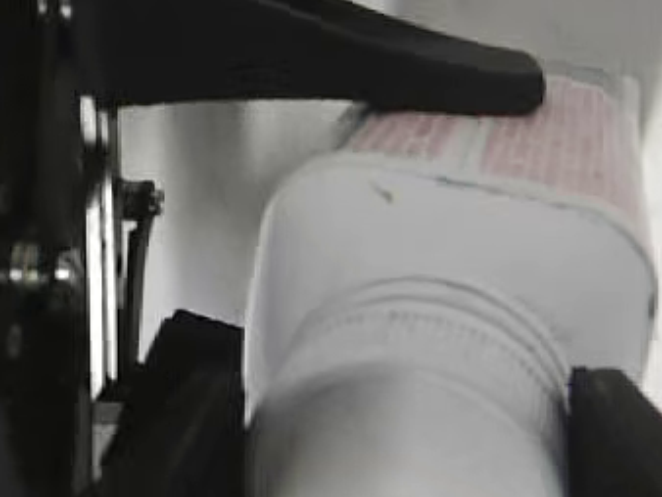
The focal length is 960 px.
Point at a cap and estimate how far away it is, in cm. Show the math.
Location: (406, 486)
Edges: (249, 451), (563, 451)
Apparent size = 563 − 249 = 314 px
Actual size ≈ 3.6 cm
Depth = focal length × actual size / apparent size = 960 × 3.6 / 314 = 11.0 cm
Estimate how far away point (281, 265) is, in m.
0.130
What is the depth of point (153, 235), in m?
0.248
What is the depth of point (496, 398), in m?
0.106
